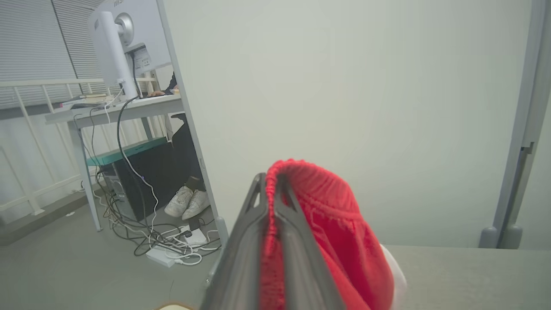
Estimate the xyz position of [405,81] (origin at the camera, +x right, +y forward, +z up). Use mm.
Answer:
(347, 556, 223)

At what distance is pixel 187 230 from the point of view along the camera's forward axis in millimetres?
1242

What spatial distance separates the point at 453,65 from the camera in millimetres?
511

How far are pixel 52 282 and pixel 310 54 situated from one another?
164.3 cm

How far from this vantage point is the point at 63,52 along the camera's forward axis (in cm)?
195.6

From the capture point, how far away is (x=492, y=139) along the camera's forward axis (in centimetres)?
54.1

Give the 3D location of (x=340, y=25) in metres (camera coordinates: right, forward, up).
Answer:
(0.172, 0.551, 0.369)

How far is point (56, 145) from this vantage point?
1919 mm

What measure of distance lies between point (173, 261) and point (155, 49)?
981mm

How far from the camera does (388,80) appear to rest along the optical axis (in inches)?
22.30

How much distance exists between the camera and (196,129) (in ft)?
2.591

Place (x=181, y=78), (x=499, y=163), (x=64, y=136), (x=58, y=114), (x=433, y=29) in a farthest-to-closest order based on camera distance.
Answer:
(x=64, y=136) > (x=58, y=114) > (x=181, y=78) > (x=499, y=163) > (x=433, y=29)

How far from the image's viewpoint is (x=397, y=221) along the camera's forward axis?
697 mm

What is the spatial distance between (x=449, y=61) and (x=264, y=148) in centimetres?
56.7

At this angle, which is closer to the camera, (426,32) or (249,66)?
(426,32)

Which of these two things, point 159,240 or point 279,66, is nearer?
point 279,66

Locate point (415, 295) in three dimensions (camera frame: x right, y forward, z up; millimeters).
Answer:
(229, 335, -214)

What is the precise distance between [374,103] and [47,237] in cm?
230.9

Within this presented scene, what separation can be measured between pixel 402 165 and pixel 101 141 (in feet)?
8.059

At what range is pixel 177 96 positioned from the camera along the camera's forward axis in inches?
31.60

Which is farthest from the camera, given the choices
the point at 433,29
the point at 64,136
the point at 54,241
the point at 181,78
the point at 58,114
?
the point at 64,136

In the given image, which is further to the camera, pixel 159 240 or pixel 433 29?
pixel 159 240

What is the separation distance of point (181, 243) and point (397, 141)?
1.167 metres
